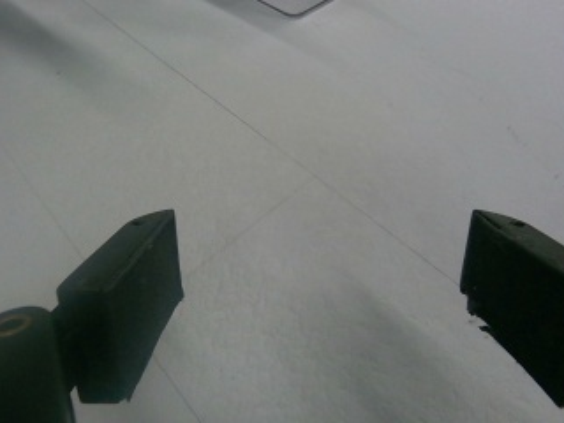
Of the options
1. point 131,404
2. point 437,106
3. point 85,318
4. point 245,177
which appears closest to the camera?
point 85,318

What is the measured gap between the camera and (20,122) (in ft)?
0.63

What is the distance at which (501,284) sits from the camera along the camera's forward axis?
8.3 centimetres

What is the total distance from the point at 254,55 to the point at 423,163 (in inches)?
4.50

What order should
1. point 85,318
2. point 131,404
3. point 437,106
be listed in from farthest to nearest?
point 437,106 > point 131,404 > point 85,318

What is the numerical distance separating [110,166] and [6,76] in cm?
10.1

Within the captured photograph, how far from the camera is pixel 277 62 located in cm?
21.4

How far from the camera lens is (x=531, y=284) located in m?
0.07

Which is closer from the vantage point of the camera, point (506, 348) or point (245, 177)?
point (506, 348)

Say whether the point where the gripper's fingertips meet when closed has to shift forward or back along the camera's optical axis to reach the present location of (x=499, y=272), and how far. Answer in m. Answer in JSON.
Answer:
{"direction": "back", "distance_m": 0.029}

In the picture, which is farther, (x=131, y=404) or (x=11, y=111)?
(x=11, y=111)

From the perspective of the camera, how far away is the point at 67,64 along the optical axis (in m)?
0.22

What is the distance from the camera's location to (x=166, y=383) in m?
0.12

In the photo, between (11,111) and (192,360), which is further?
(11,111)

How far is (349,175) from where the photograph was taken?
167mm

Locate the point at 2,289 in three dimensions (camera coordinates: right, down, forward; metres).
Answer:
(-0.103, 0.029, 0.140)

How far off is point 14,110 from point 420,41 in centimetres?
22.5

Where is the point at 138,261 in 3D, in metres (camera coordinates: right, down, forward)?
(-0.028, 0.010, 0.076)

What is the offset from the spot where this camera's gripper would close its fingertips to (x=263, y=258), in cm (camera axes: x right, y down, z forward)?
(-1.7, 0.9, 3.4)

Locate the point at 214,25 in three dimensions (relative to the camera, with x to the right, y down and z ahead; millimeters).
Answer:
(-42, -115, 236)

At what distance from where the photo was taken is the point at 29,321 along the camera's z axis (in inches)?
2.48

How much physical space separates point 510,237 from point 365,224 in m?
0.07

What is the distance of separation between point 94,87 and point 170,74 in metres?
0.04

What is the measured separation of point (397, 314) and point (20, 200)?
0.527 feet

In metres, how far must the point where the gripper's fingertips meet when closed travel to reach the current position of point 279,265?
0.04

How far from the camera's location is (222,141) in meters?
0.18

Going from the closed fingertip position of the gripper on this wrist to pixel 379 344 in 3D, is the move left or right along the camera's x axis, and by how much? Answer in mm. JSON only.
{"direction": "right", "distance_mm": 23}
